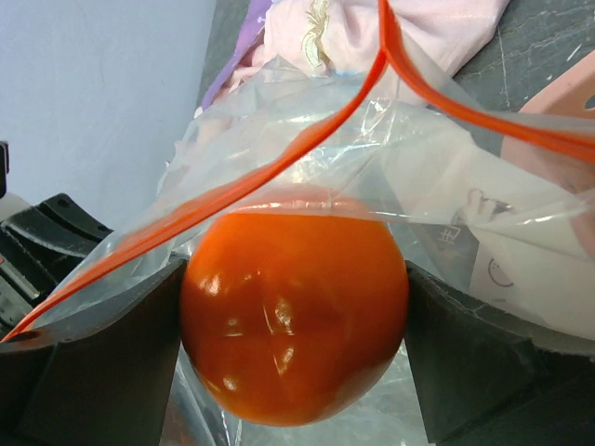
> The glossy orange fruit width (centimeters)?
7.1
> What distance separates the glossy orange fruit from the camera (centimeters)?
10.2
